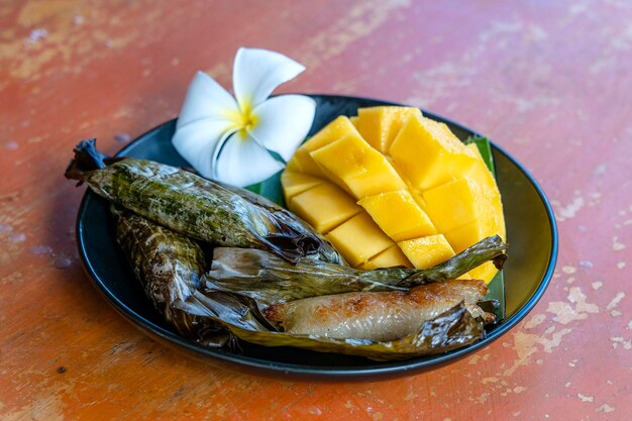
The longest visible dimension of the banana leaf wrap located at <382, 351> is 12.6 cm.
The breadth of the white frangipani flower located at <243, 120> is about 7.9 cm.
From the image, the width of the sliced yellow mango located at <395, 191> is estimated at 7.9 cm.
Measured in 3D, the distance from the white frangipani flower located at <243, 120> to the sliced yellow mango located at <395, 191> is 10.7 cm.
